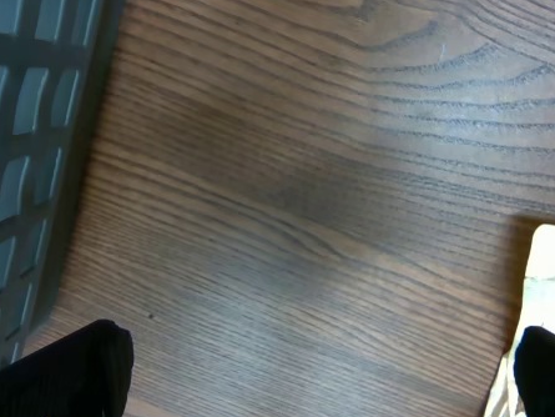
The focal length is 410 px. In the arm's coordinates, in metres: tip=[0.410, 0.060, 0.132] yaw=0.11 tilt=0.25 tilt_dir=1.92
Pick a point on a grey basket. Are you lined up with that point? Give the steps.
Grey basket: at (16, 35)
Where the gripper would land: (332, 209)
Error right in the picture ≈ -0.102 m
Error up in the picture ≈ 0.077 m
Picture right, in the arm's axes = (cos(yaw), sin(yaw)) = (cos(0.11), sin(0.11)) = (0.994, 0.110)
Picture up, in the arm's axes = (-sin(yaw), cos(yaw)) = (-0.110, 0.994)
Move = error right · picture right + error up · picture up = -0.102 · (0.994, 0.110) + 0.077 · (-0.110, 0.994) = (-0.110, 0.065) m
New position = tip + move = (0.410, 0.060) + (-0.110, 0.065) = (0.300, 0.125) m
Distance to move = √((-0.110)² + 0.065²) = 0.128 m
Lined up (within 0.02 m)? 0.128 ≥ 0.02, so no
